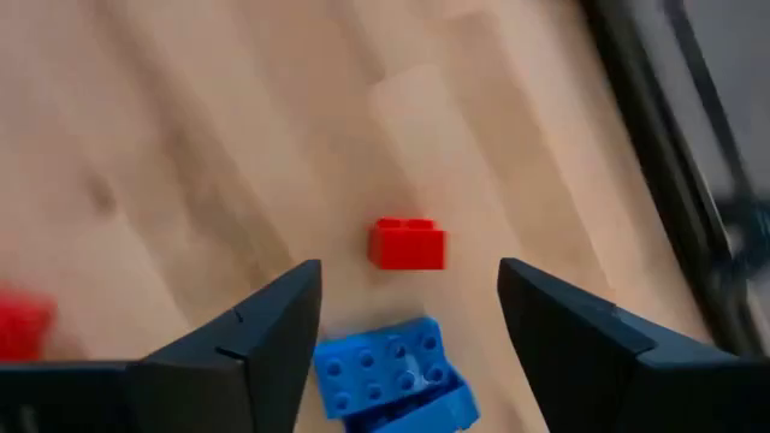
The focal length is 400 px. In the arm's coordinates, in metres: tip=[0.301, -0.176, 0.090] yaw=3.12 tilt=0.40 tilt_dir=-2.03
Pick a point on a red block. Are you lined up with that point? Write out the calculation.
Red block: pixel (407, 242)
Spot straight below the gripper: (377, 254)
Error right in the image ≈ 0.014 m
Error up in the image ≈ 0.006 m
Image right, in the arm's axes = (cos(yaw), sin(yaw)) = (cos(3.12), sin(3.12)) = (-1.000, 0.022)
Image up, in the arm's axes = (-sin(yaw), cos(yaw)) = (-0.022, -1.000)
Move = error right * image right + error up * image up = 0.014 * (-1.000, 0.022) + 0.006 * (-0.022, -1.000) = (-0.014, -0.006) m
New position = tip + move = (0.301, -0.176) + (-0.014, -0.006) = (0.287, -0.182) m
Distance to move = sqrt((-0.014)^2 + (-0.006)^2) = 0.015 m
Lined up (within 0.02 m)? 0.015 < 0.02, so yes
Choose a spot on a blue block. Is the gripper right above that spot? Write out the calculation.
Blue block: pixel (380, 366)
Spot straight below the gripper: (377, 254)
Error right in the image ≈ 0.003 m
Error up in the image ≈ -0.054 m
Image right, in the arm's axes = (cos(yaw), sin(yaw)) = (cos(3.12), sin(3.12)) = (-1.000, 0.022)
Image up, in the arm's axes = (-sin(yaw), cos(yaw)) = (-0.022, -1.000)
Move = error right * image right + error up * image up = 0.003 * (-1.000, 0.022) + (-0.054) * (-0.022, -1.000) = (-0.002, 0.054) m
New position = tip + move = (0.301, -0.176) + (-0.002, 0.054) = (0.299, -0.122) m
Distance to move = sqrt((-0.002)^2 + 0.054^2) = 0.054 m
Lined up (within 0.02 m)? 0.054 >= 0.02, so no
